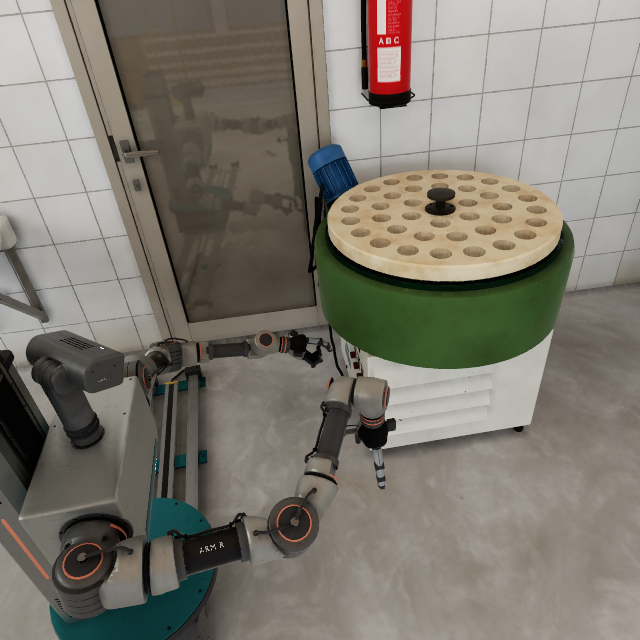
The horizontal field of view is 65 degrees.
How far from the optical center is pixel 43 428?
1.106 metres

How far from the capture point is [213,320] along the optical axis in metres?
2.474

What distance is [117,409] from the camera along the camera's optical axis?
3.661 feet

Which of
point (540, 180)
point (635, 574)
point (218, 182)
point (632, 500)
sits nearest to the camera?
point (635, 574)

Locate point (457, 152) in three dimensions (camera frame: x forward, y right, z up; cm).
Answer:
(214.4, 58.5, 71.2)

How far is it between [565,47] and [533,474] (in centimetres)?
162.4

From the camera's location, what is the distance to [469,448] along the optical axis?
1891 millimetres

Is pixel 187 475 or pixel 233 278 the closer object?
pixel 187 475

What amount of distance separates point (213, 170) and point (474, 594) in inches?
69.79

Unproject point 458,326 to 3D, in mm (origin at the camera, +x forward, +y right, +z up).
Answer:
(1422, 391, -18)

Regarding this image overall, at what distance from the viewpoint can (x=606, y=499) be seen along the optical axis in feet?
5.512

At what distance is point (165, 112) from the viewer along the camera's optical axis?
75.53 inches

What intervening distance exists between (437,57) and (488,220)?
774 millimetres

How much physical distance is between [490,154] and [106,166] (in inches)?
62.52

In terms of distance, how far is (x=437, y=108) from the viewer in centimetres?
202.8

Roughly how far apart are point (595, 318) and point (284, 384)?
1.546m

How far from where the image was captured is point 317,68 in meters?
1.876

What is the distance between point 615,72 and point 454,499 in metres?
1.798

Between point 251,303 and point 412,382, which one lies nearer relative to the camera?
point 412,382

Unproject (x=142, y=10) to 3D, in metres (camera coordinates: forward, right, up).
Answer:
(1.724, -0.607, 1.058)

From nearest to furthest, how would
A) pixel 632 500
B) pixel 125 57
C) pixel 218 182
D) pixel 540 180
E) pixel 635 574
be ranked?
pixel 635 574
pixel 632 500
pixel 125 57
pixel 218 182
pixel 540 180

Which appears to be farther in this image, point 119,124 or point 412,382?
point 119,124

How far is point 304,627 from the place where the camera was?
1.433m
